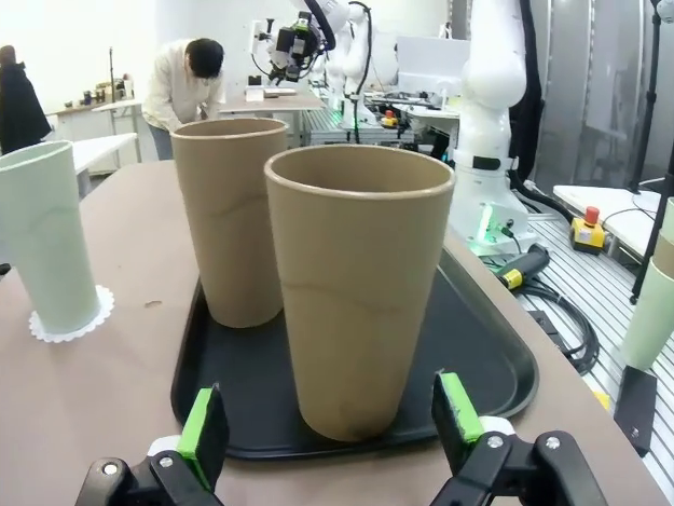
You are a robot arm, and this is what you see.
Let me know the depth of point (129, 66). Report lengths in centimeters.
The camera is 351.0 centimeters from point (129, 66).
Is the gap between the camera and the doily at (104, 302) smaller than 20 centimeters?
No
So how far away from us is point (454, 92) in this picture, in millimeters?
It's 2044 millimeters away.
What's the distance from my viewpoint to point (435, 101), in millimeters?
Somewhere near 2119 millimeters.
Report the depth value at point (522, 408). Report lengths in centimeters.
Roughly 21.9 centimeters from the viewpoint.
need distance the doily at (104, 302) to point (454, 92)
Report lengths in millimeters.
About 2156 millimeters, straight-line.
